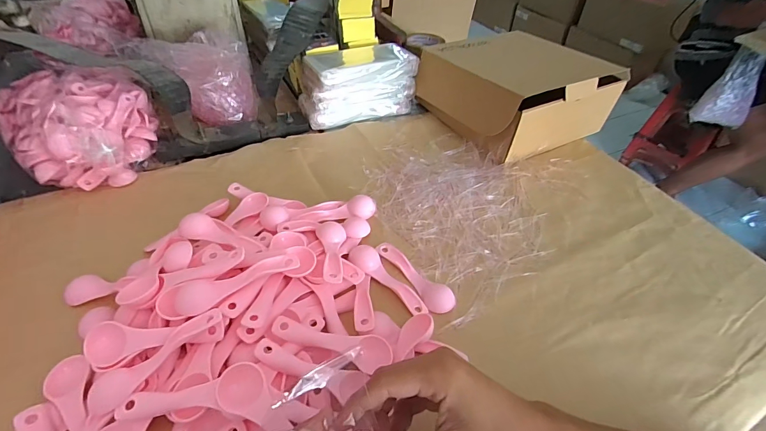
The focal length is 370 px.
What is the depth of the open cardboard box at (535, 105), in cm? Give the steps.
Edge pixels: (419, 63), (601, 128)
True span parallel to the image plane ~ 34.9 cm
Span in the image = sqrt((601 - 419)**2 + (128 - 63)**2) = 193 px
Depth = focal length * true span / span in the image = 370 * 34.9 / 193 = 66.9 cm
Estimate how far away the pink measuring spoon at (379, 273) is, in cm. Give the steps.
Edge pixels: (353, 248), (428, 311)
True span parallel to the image plane ~ 10.9 cm
Span in the image = sqrt((428 - 353)**2 + (311 - 248)**2) = 98 px
Depth = focal length * true span / span in the image = 370 * 10.9 / 98 = 41.2 cm
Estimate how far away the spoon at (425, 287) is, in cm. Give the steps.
Edge pixels: (385, 242), (448, 312)
True span parallel to the image plane ~ 10.7 cm
Span in the image = sqrt((448 - 385)**2 + (312 - 242)**2) = 94 px
Depth = focal length * true span / span in the image = 370 * 10.7 / 94 = 42.1 cm
